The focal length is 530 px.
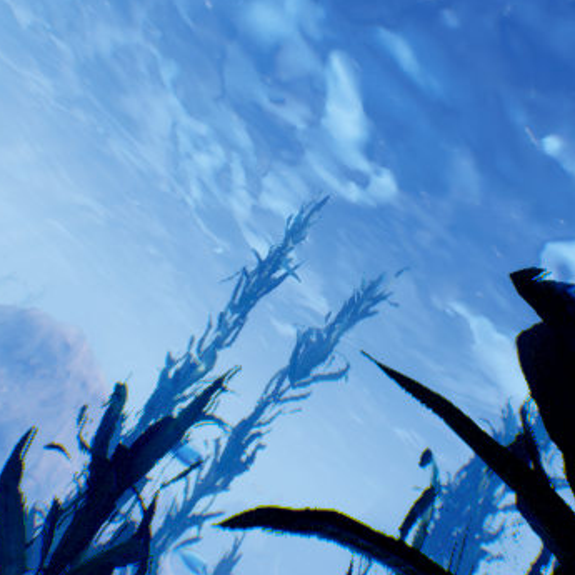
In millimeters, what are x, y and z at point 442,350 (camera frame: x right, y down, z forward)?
(5635, 2181, 19172)

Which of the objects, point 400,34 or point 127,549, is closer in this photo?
point 127,549

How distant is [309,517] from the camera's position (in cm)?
117

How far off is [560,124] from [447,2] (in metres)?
3.17

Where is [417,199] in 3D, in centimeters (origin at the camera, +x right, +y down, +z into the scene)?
(350, -240, 1378)

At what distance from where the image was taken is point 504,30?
28.8 feet

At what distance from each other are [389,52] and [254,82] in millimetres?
4860

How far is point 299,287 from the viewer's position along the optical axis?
22.9 meters

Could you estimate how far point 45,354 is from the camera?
15808 mm

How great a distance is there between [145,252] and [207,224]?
10.5 meters

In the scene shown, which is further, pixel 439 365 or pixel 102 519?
pixel 439 365

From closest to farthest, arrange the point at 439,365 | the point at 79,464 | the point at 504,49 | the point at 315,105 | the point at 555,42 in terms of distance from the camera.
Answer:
the point at 555,42 < the point at 504,49 < the point at 315,105 < the point at 79,464 < the point at 439,365

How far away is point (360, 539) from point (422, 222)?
13.9m

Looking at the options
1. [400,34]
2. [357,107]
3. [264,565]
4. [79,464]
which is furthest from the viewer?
[264,565]

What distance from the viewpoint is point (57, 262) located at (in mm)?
54851

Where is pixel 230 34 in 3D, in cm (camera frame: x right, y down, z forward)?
(-147, -672, 1351)

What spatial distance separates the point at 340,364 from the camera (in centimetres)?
2663

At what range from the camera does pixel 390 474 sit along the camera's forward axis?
35.7 metres

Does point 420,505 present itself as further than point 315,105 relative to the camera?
No

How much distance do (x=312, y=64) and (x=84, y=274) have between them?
42.8 meters

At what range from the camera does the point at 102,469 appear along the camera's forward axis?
8.05 ft

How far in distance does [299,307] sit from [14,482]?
22242 mm

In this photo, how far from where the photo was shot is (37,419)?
15747 millimetres
